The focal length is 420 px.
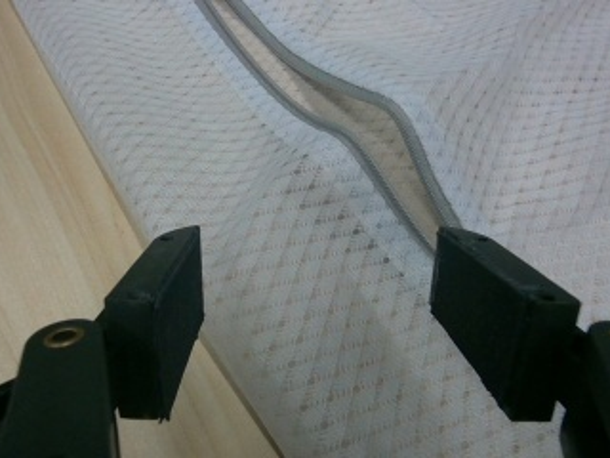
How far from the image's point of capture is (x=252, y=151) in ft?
0.516

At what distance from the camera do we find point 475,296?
8.4 centimetres

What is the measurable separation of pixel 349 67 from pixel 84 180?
0.112 m

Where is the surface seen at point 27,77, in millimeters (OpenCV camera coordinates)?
(-122, -67, 174)

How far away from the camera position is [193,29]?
0.620 feet

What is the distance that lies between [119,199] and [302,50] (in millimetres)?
101

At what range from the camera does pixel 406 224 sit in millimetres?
141

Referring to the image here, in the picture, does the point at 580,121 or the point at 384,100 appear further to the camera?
the point at 580,121

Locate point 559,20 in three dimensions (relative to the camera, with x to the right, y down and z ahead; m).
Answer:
(0.119, -0.098, 0.200)

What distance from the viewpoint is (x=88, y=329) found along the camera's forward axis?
64 mm

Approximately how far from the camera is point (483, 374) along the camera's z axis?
82 millimetres

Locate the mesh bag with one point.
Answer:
[546,144]

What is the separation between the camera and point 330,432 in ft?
0.376

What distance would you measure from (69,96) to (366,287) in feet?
0.471

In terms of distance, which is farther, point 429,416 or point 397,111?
point 397,111

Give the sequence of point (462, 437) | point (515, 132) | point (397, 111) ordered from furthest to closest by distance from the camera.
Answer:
point (515, 132) > point (397, 111) > point (462, 437)

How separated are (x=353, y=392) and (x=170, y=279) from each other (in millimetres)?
70

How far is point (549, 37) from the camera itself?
0.633 feet
